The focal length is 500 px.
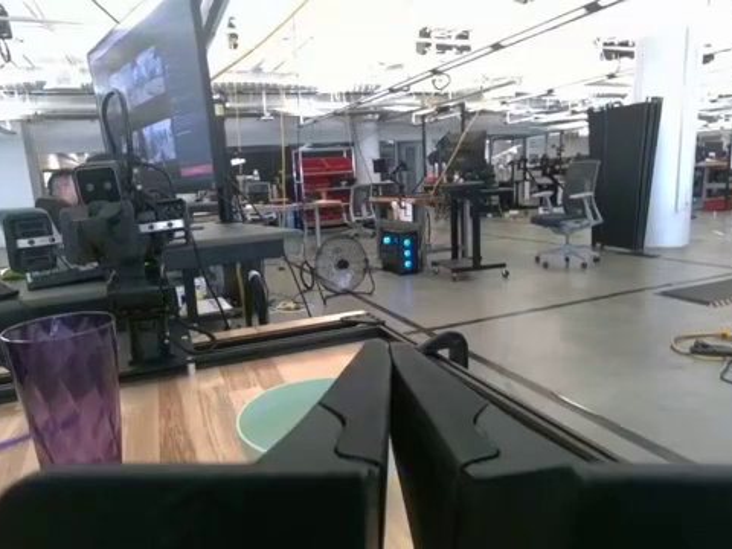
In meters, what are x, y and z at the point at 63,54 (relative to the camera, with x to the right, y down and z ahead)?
(-3.253, -2.368, 5.114)

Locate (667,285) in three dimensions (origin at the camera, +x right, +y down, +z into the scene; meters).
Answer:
(2.550, 0.098, 4.303)

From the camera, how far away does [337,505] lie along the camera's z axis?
0.115 ft

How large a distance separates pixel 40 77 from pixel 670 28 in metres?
6.602

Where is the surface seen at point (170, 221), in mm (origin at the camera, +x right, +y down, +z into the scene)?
(-221, -59, 545)

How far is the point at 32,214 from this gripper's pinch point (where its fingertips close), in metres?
0.596

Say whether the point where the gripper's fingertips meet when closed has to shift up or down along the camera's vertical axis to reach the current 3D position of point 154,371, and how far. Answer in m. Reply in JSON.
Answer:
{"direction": "down", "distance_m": 0.121}

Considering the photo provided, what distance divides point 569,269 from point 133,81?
4.775 m

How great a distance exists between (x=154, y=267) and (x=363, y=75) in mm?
5545

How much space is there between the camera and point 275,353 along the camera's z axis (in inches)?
30.46

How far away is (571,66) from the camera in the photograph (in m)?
6.036

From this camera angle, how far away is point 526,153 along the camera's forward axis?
20.101ft

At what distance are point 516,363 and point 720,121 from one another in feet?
16.541

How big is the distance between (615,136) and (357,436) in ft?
20.322

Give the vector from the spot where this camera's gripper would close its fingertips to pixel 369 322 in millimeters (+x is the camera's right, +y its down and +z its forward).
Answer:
(1, 65, 758)

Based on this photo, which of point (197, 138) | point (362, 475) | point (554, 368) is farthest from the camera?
point (554, 368)

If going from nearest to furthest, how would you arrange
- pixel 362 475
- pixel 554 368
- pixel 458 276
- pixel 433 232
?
pixel 362 475, pixel 554 368, pixel 458 276, pixel 433 232

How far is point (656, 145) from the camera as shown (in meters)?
5.366

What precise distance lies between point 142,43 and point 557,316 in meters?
3.363

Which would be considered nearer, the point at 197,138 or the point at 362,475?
the point at 362,475

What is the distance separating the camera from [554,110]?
617.4 centimetres

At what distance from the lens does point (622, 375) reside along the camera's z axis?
269.0 centimetres

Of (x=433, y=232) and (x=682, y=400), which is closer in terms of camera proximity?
(x=682, y=400)

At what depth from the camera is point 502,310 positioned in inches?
151.72

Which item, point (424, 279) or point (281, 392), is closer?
point (281, 392)

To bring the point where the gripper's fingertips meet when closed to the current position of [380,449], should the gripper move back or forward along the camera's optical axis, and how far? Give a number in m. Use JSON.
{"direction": "back", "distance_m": 0.048}

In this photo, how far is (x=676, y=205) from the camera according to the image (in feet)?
17.923
